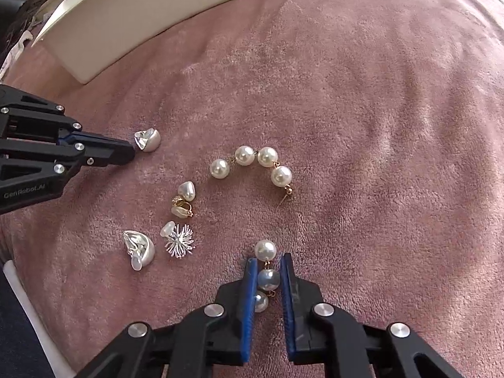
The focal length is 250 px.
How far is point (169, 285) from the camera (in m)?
0.128
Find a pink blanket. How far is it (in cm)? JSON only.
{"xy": [427, 119], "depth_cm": 14.0}
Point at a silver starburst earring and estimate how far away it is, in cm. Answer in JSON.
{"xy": [179, 239], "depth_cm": 13.5}
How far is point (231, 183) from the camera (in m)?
0.144
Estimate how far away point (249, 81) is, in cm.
16.9
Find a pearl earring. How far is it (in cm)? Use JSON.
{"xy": [268, 280], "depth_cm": 11.9}
